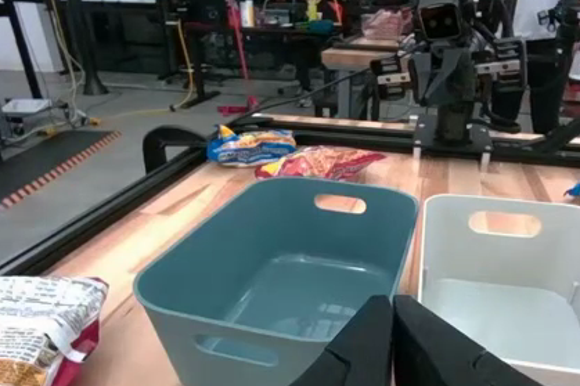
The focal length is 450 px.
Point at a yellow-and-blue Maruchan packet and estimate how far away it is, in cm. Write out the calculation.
Pixel: (254, 148)
Endpoints: (209, 144), (295, 150)
Apparent span = sqrt((295 - 209)^2 + (150 - 144)^2) = 86 px
True span: about 12.5 cm
Depth = focal length * true span / apparent span = 450 * 12.5 / 86 = 65.4 cm
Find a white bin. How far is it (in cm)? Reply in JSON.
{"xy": [525, 291], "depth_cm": 39.9}
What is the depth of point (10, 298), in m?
0.288
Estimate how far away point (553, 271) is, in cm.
38.7
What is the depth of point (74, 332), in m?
0.280
